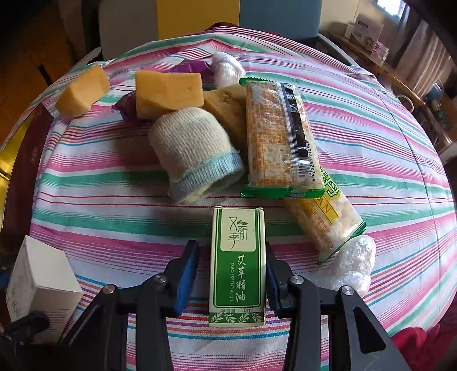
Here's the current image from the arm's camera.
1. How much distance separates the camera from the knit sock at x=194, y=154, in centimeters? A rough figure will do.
~11 centimeters
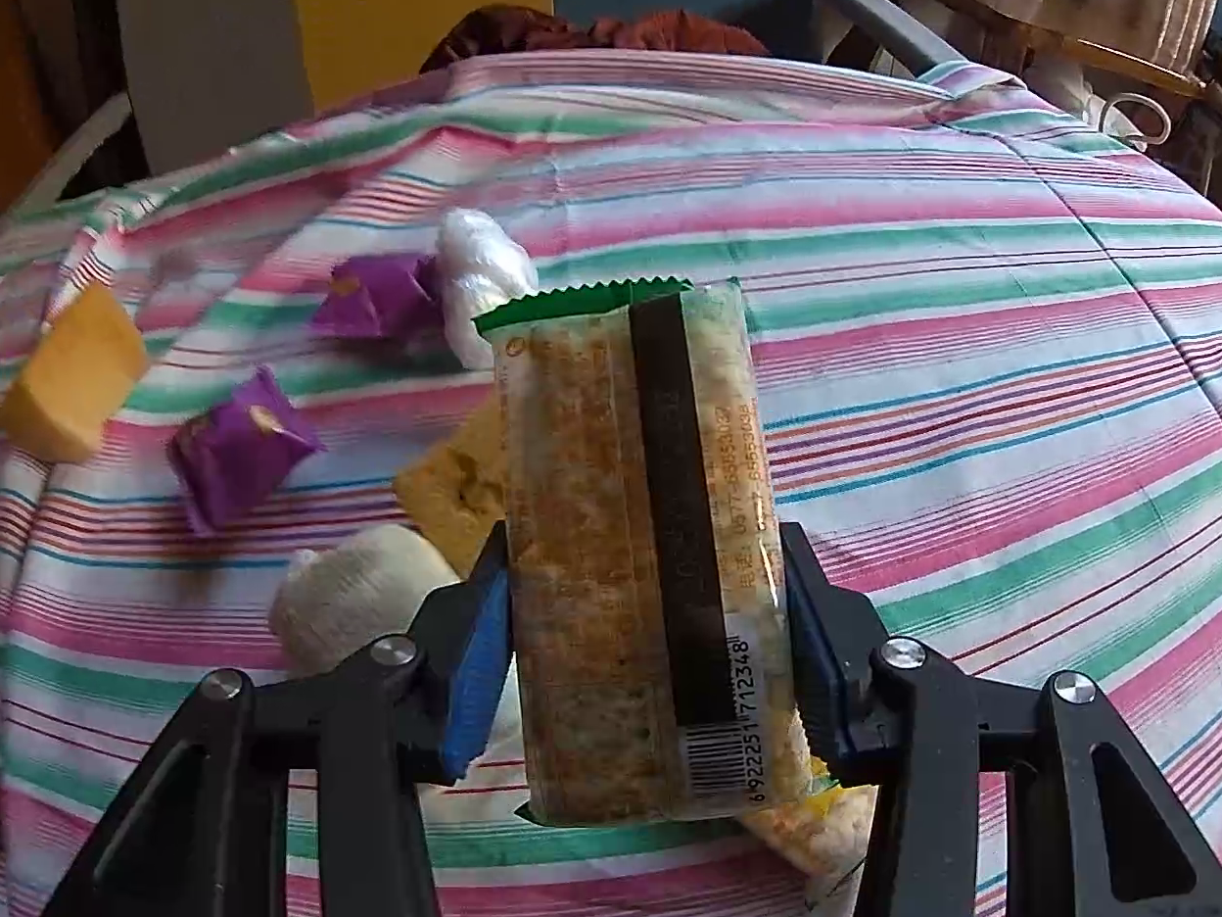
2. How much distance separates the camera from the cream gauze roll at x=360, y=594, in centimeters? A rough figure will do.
~13 centimeters
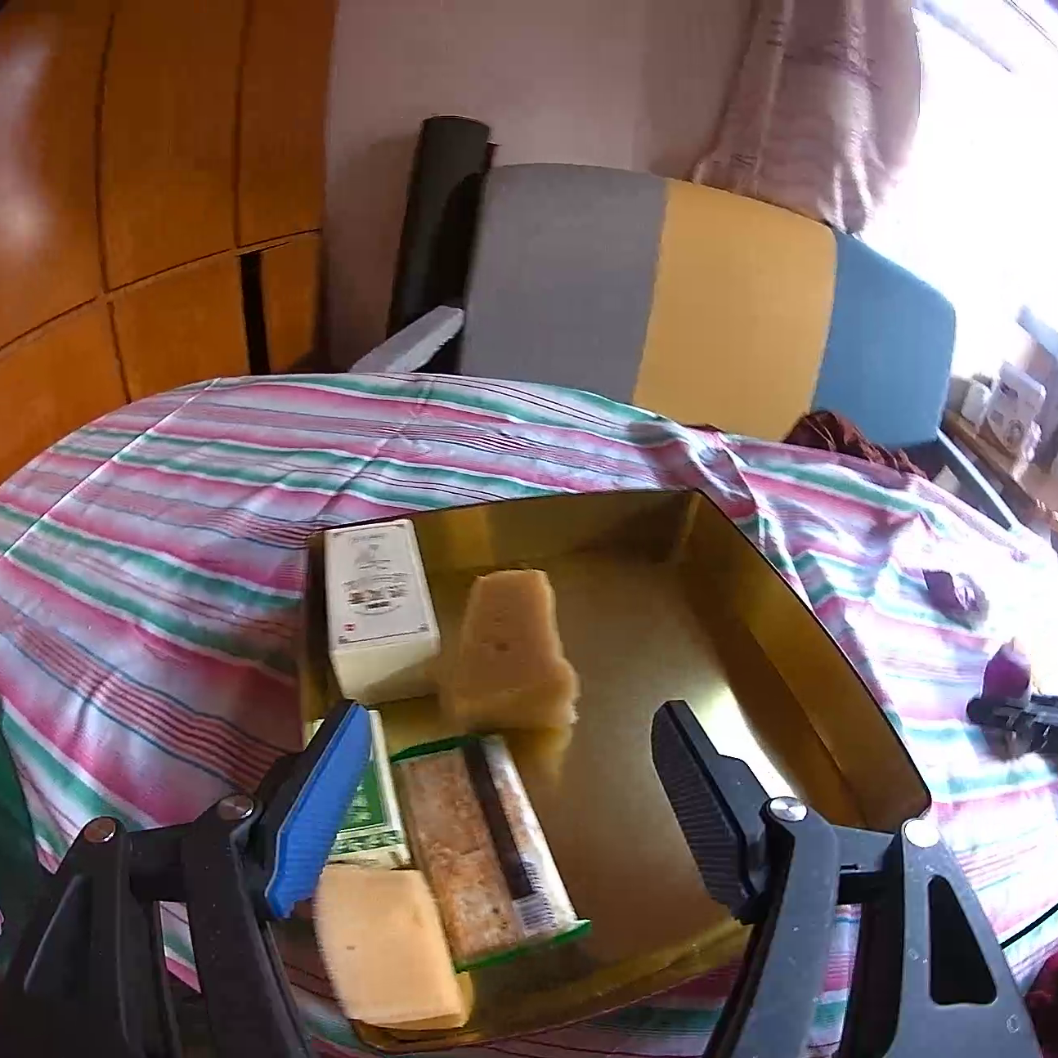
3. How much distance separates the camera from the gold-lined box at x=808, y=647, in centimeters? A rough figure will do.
~26 centimeters
